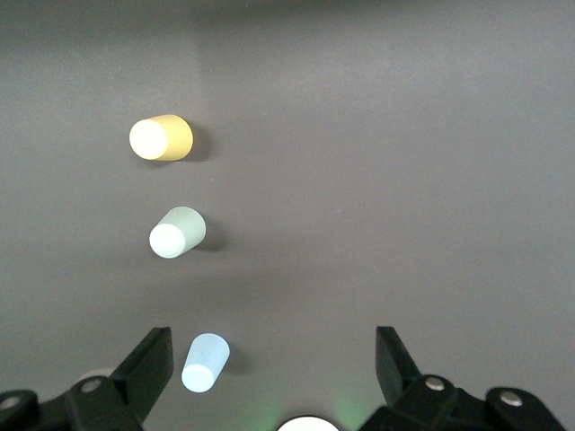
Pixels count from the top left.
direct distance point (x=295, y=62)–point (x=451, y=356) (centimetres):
61.1
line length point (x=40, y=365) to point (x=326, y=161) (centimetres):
70.5
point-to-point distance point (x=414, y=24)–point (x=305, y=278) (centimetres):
45.1
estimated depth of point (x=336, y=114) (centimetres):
56.2
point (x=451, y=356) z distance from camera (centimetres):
66.8
